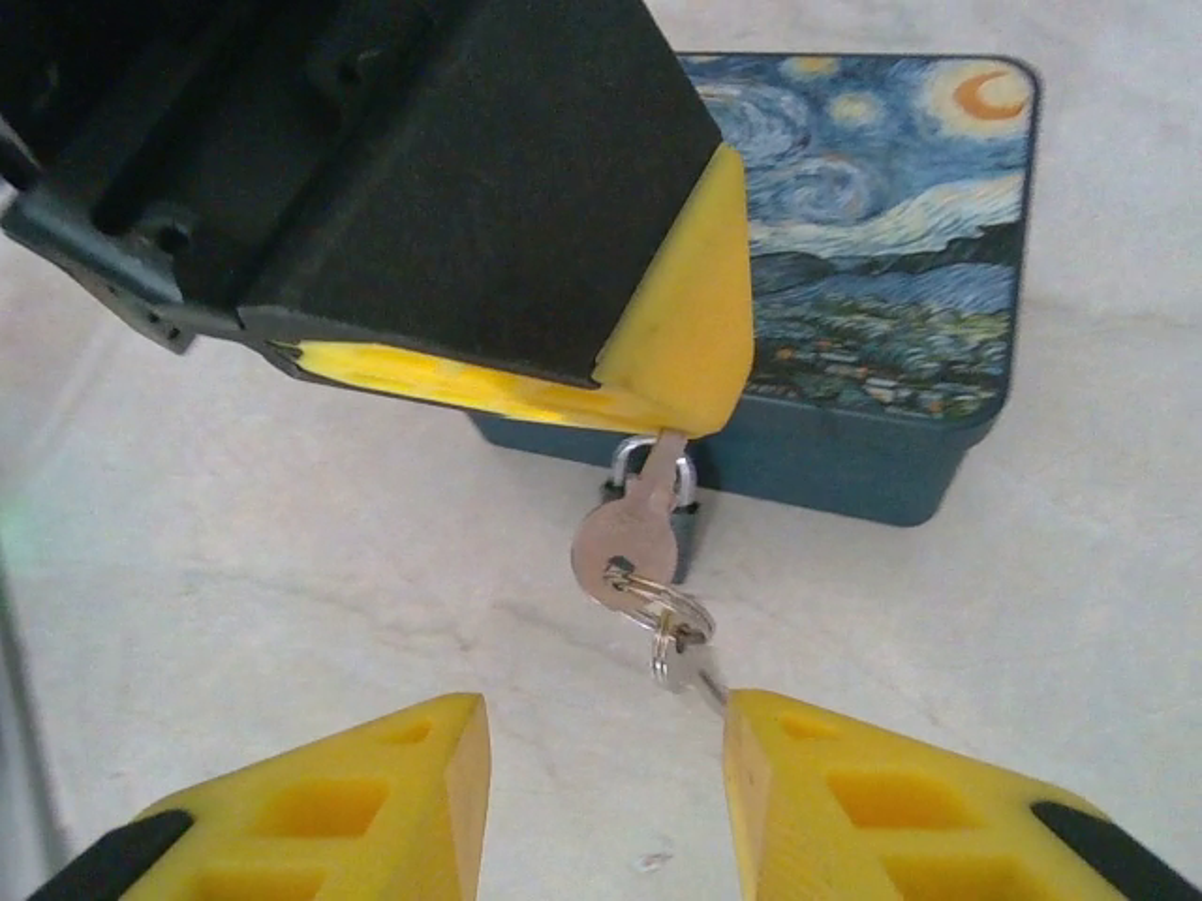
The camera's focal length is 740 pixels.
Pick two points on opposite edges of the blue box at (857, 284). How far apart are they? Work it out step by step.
Real span ≈ 14.4 cm
Edges: (855, 516), (860, 56)
Span in pixels = √((860 - 855)² + (516 - 56)²) = 460 px
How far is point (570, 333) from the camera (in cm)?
8.1
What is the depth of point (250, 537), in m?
0.29
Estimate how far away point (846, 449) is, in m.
0.20
